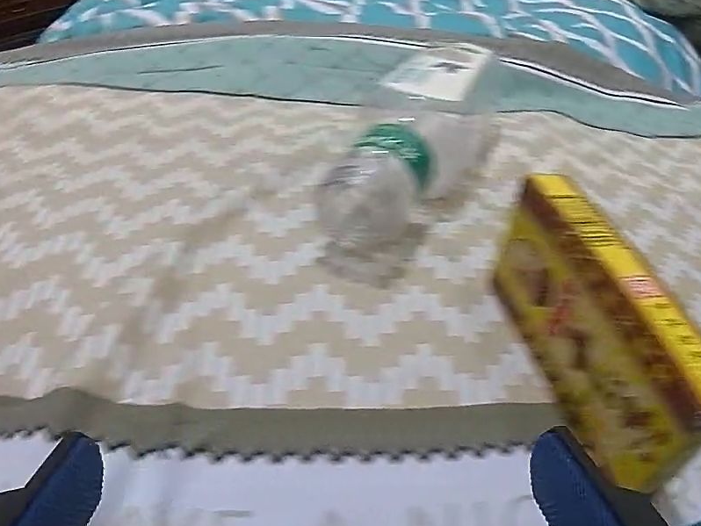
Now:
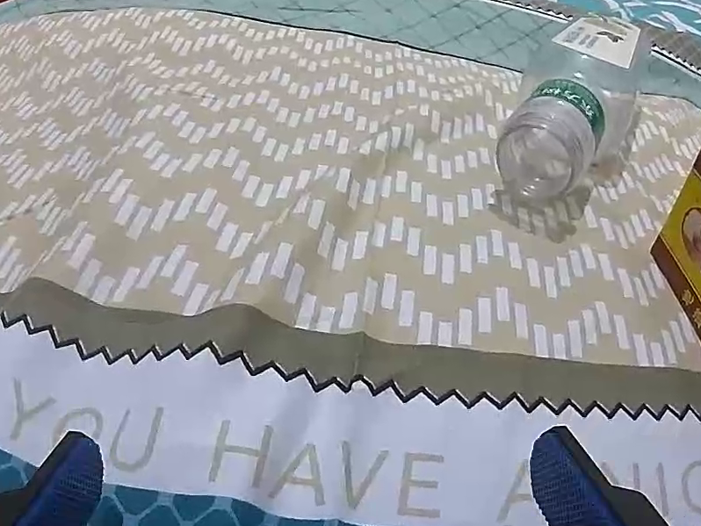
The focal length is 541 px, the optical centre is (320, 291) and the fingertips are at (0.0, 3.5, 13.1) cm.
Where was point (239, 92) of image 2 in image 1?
[92, 169]
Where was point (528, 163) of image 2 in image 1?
[349, 214]
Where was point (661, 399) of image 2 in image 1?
[482, 438]
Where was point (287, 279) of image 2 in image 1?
[111, 359]
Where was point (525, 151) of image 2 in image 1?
[344, 203]
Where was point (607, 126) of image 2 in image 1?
[443, 161]
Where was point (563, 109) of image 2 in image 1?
[377, 158]
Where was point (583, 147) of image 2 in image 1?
[399, 193]
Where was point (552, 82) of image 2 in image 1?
[379, 127]
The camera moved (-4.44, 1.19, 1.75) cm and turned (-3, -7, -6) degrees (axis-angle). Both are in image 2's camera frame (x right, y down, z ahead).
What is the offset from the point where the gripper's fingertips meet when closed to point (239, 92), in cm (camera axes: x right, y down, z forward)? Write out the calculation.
In image 1: (92, 169)
Lens distortion: too large to triangulate
Depth by eye ≈ 29.0 cm
Right of the camera ≈ -4.6 cm
Down from the camera ≈ -11.3 cm
From the fingertips = (right, down, depth) − fingertips = (-4.6, -11.3, 29.0) − (0.0, 3.5, 13.1) = (-4.6, -14.8, 15.9) cm
Would the fingertips close on that exact spot? no
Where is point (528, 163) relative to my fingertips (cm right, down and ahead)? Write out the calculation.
In image 1: (349, 214)
Lens distortion: too large to triangulate
Depth by eye ≈ 21.0 cm
Right of the camera ≈ 8.7 cm
Down from the camera ≈ -5.4 cm
From the fingertips = (right, down, depth) − fingertips = (8.7, -5.4, 21.0) − (0.0, 3.5, 13.1) = (8.7, -8.9, 7.9) cm
Would the fingertips close on that exact spot? no
